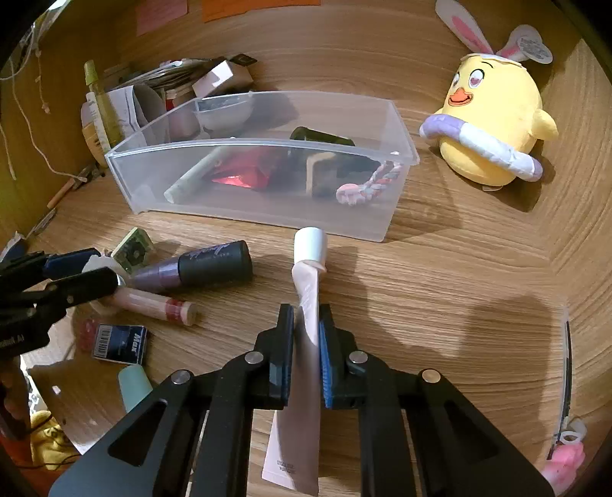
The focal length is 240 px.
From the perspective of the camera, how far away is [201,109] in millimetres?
260

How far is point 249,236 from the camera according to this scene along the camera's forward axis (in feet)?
0.60

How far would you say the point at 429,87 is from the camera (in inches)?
9.96

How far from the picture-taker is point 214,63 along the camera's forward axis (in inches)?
10.04

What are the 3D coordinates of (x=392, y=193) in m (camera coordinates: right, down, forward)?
(0.056, -0.037, 0.136)

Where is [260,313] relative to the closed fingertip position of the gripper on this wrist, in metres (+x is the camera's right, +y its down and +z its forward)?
(-0.026, 0.000, 0.010)

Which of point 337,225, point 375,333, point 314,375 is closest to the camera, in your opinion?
point 314,375

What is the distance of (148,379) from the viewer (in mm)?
107

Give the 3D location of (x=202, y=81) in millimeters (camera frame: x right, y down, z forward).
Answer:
(-152, -265, 267)

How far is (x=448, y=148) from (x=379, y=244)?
16.2cm

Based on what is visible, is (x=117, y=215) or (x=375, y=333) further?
(x=117, y=215)

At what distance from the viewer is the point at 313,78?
0.984 feet

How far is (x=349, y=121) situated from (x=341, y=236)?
0.517 feet

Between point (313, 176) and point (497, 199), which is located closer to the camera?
point (313, 176)

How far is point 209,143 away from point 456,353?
0.21 m

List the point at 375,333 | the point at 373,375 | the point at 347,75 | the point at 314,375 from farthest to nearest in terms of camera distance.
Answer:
1. the point at 347,75
2. the point at 375,333
3. the point at 314,375
4. the point at 373,375

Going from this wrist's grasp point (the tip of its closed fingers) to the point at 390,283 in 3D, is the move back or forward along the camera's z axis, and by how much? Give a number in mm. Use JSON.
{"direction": "forward", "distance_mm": 20}

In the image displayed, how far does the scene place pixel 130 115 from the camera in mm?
238

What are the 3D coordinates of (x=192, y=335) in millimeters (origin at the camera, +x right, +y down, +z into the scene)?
(-67, 50, 129)

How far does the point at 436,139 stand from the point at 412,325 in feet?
0.75

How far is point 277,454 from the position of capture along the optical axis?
66mm

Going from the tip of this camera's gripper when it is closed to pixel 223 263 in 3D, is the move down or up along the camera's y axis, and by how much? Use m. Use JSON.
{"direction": "up", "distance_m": 0.031}

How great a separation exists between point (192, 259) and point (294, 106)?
21.6 centimetres

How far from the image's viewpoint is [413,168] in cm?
24.9

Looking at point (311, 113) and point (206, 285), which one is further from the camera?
point (311, 113)

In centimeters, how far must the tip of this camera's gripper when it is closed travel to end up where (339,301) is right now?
2.7
